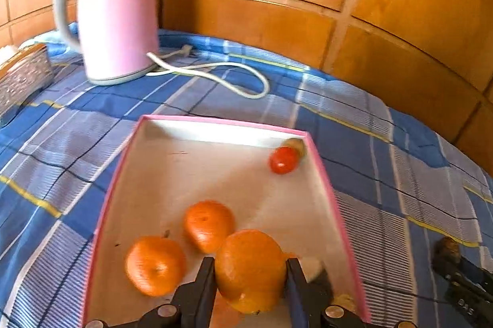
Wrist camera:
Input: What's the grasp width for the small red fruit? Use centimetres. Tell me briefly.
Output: 3.3cm, roughly.
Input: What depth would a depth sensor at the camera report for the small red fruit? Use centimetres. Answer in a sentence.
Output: I'd estimate 24.7cm.
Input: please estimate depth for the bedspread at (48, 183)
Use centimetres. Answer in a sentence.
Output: It's 19.9cm away.
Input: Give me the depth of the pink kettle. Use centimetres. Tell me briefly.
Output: 26.8cm from the camera.
